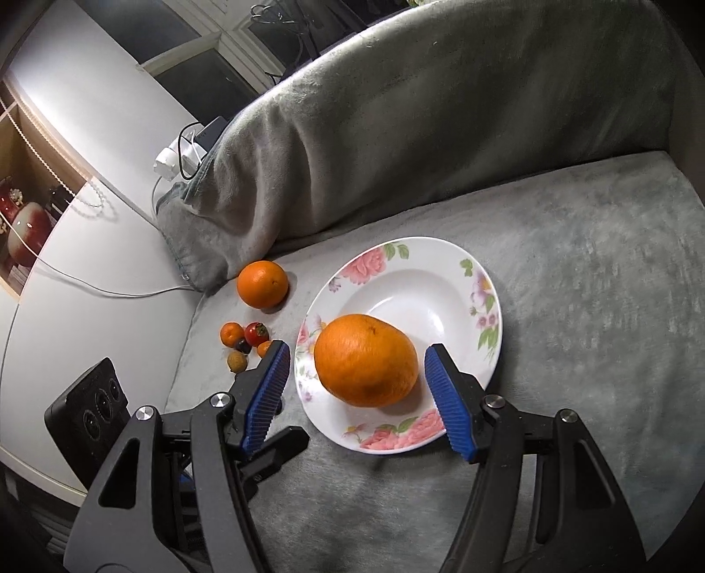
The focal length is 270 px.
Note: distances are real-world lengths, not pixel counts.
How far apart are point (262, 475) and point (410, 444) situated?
90mm

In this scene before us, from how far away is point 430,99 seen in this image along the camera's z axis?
19.4cm

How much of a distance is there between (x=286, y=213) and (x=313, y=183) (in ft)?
0.22

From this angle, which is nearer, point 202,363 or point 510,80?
point 510,80

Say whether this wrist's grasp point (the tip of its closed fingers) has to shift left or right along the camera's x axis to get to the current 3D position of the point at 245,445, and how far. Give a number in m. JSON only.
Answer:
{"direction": "left", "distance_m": 0.032}

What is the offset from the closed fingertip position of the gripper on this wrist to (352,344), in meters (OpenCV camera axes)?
(-0.003, 0.002, 0.027)

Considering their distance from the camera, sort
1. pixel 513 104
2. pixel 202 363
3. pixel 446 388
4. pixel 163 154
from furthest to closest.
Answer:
pixel 202 363 → pixel 163 154 → pixel 513 104 → pixel 446 388

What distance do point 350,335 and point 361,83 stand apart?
0.690 ft

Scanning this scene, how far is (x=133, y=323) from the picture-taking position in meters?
0.41

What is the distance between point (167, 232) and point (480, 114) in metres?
0.55

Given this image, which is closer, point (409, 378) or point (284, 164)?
point (409, 378)

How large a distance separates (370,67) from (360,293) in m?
0.21

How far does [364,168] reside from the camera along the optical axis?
268 mm

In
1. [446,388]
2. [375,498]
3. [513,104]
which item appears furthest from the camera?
[513,104]

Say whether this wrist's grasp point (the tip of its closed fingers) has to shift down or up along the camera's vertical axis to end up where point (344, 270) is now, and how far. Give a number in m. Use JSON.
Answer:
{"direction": "up", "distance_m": 0.044}

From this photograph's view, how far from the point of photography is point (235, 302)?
0.44 m

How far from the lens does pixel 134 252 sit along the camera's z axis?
0.43 m

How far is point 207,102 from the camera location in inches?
26.97

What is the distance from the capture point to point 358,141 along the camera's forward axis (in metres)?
0.24

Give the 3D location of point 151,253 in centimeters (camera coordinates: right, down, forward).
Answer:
(-43.8, -5.4, 46.3)

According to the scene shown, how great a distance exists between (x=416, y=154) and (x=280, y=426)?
0.31 meters

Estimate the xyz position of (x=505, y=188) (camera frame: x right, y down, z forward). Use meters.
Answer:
(0.155, -0.093, 0.240)

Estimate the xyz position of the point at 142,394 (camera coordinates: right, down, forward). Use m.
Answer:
(-0.421, 0.231, 0.379)

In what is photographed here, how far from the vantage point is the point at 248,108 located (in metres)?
0.25

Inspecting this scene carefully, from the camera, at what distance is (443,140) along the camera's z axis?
227 millimetres

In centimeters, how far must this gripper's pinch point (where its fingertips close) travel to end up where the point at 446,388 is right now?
5.2
